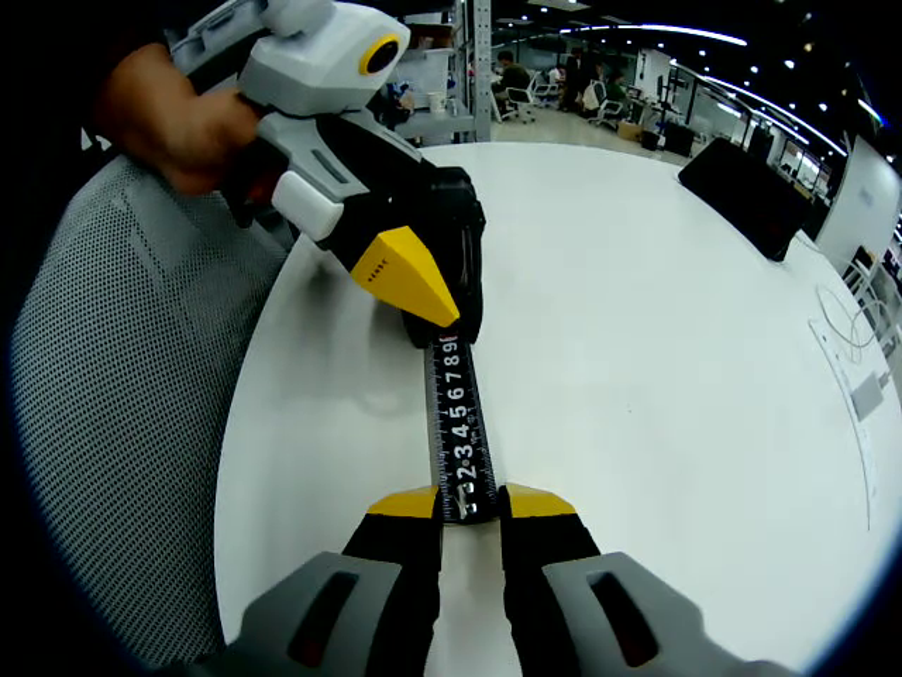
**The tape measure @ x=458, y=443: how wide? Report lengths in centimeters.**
2.5 cm

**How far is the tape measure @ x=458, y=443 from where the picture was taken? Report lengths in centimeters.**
12.6 cm

